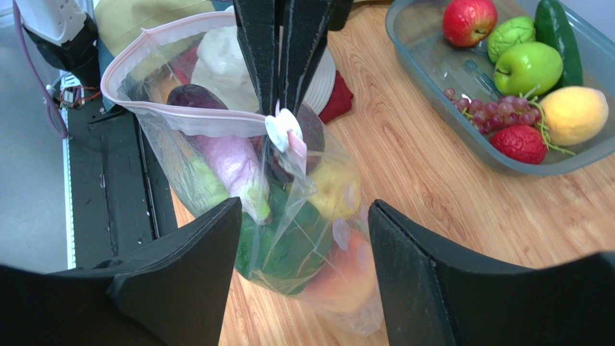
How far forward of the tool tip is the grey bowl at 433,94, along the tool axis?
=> 30.0 centimetres
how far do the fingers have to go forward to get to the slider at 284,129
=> 1.4 centimetres
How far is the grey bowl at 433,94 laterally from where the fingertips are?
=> 19.4 centimetres to the right
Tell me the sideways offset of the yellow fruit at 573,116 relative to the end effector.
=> 35.5 centimetres to the right
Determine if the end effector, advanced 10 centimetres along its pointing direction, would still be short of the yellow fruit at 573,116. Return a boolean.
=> true
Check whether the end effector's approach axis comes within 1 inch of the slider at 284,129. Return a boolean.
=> false
